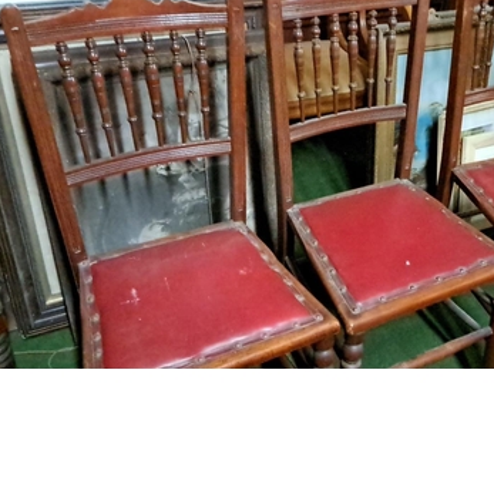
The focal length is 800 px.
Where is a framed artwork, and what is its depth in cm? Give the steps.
Pixel: (424, 103)
Opposite edges: (389, 178), (439, 13)
Size in the image = sqrt((439 - 389)^2 + (178 - 13)^2) = 172 px
Physical size: about 46.9 cm
Depth = focal length * physical size / size in the image = 800 * 46.9 / 172 = 218.1 cm
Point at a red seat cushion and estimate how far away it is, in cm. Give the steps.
Pixel: (191, 298)
Opposite edges: (100, 312), (291, 284)
Size in the image = sqrt((291 - 100)^2 + (312 - 284)^2) = 193 px
Physical size: about 34.4 cm
Depth = focal length * physical size / size in the image = 800 * 34.4 / 193 = 142.6 cm
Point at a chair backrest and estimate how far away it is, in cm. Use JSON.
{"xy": [134, 111], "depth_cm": 151.1}
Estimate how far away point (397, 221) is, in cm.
163.3
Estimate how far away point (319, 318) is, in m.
1.416
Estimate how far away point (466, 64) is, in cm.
174.3
